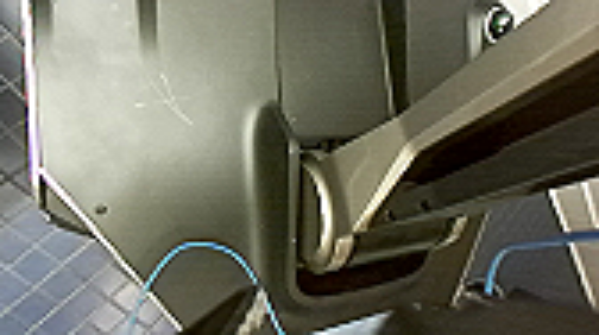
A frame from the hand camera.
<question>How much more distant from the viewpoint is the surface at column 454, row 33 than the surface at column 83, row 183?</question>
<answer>approximately 20.5 centimeters</answer>
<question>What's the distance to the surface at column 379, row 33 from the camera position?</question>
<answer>approximately 46.8 centimeters</answer>
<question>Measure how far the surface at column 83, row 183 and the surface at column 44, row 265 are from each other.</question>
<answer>approximately 37.8 centimeters</answer>
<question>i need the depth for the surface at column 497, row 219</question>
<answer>approximately 100.6 centimeters</answer>
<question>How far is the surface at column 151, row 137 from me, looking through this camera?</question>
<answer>approximately 30.1 centimeters</answer>
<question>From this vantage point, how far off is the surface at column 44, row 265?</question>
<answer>approximately 53.4 centimeters</answer>
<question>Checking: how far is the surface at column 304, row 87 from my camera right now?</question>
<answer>approximately 41.2 centimeters</answer>
